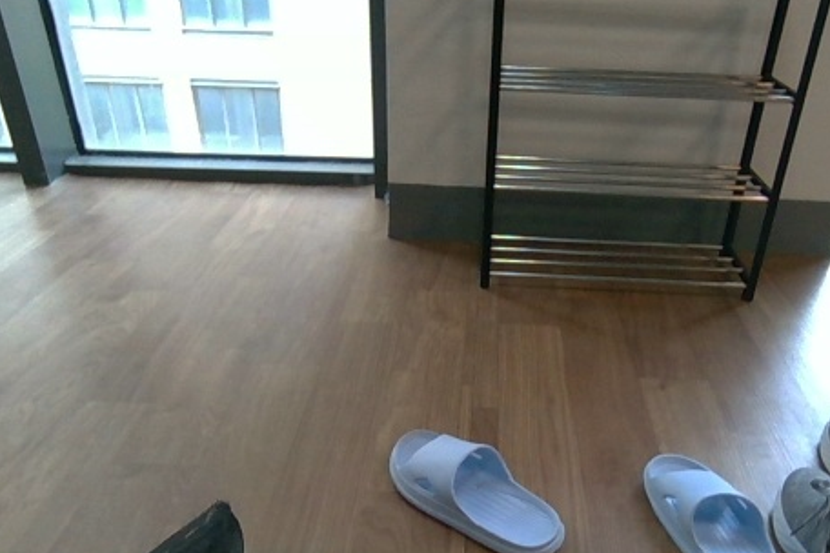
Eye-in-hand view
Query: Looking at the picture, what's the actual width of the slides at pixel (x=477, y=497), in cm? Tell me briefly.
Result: The real-world width of the slides at pixel (x=477, y=497) is close to 10.1 centimetres.
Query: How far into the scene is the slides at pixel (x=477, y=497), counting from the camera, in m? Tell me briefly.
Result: Along the camera's viewing axis, the slides at pixel (x=477, y=497) is 0.815 metres out.
